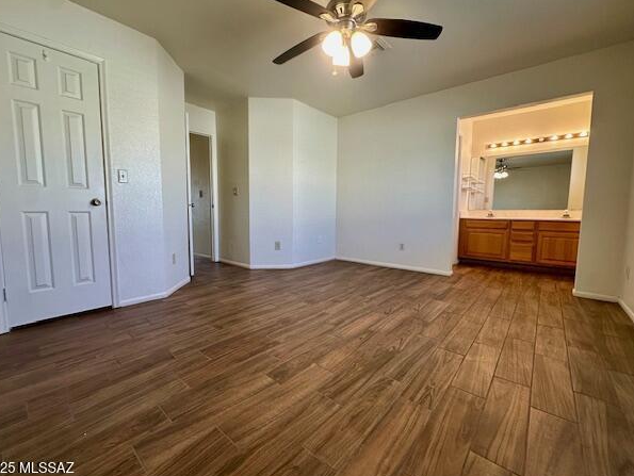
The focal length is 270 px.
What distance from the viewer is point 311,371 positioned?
1.55 m

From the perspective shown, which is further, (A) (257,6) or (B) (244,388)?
(A) (257,6)

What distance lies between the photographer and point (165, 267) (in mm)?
2776

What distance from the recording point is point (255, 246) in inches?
160

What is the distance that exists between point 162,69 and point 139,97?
0.45 m

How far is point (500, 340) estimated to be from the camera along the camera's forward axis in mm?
1967

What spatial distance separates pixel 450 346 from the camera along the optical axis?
1.86m

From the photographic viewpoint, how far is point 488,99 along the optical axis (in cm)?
332

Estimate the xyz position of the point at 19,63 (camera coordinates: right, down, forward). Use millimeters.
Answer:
(-2118, -1243, 1844)

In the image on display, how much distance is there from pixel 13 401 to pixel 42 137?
1.81 m

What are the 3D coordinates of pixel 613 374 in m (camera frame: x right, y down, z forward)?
(1.66, 0.77, 1.58)

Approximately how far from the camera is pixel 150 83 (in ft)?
8.15

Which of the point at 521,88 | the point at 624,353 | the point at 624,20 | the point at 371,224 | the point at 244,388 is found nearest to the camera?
the point at 244,388

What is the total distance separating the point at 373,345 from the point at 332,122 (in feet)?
12.8

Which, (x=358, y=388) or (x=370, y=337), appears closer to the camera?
(x=358, y=388)

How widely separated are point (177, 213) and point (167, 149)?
697mm

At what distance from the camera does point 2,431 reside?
3.54ft

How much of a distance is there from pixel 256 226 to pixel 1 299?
2.61m

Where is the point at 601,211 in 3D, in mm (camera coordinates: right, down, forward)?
(2864, -270, 2819)

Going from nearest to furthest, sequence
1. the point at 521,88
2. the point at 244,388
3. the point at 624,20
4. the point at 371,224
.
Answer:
1. the point at 244,388
2. the point at 624,20
3. the point at 521,88
4. the point at 371,224

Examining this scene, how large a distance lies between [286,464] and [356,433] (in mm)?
311

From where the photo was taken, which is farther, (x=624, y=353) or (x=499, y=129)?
(x=499, y=129)

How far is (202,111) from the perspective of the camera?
4.14 metres
